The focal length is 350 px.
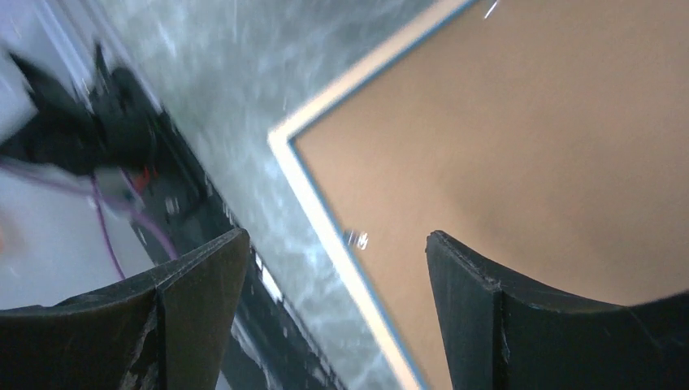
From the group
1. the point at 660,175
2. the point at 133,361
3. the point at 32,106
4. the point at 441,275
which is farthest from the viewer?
the point at 32,106

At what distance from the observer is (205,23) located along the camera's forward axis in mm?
366

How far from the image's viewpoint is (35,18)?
0.462 meters

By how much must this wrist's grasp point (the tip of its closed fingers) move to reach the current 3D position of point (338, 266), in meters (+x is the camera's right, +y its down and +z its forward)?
(-0.005, 0.044, 0.158)

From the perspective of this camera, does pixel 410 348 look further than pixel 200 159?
No

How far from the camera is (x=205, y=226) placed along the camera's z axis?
0.376m

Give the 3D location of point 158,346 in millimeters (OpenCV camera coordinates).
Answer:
(-44, 35, 80)

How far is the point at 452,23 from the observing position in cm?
27.5

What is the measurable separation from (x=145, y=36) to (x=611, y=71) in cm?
45.3

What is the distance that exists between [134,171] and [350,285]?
10.67 inches

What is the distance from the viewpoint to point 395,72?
0.294 meters

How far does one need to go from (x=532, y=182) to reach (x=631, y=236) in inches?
2.85

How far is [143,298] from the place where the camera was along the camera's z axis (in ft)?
0.250

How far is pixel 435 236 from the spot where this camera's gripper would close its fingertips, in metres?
0.041

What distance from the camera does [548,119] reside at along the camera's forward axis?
10.00 inches

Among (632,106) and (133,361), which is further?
(632,106)

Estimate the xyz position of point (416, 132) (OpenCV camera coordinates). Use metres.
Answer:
(0.054, -0.050, 0.291)

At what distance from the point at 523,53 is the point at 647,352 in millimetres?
265

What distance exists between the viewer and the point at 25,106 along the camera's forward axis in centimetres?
25.3

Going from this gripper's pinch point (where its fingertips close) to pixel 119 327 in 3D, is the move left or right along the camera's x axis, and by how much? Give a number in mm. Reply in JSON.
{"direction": "left", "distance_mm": 38}

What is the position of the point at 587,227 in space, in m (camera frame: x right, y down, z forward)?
(0.169, 0.024, 0.249)

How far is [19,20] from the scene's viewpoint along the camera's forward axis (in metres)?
0.475

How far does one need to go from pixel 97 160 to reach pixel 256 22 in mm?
198

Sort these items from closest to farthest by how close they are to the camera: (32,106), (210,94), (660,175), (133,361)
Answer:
(133,361) → (660,175) → (32,106) → (210,94)

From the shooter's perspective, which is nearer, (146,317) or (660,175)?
(146,317)

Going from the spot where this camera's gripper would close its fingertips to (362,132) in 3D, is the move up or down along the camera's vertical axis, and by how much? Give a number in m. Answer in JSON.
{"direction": "up", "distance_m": 0.071}

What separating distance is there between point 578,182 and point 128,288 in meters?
0.274
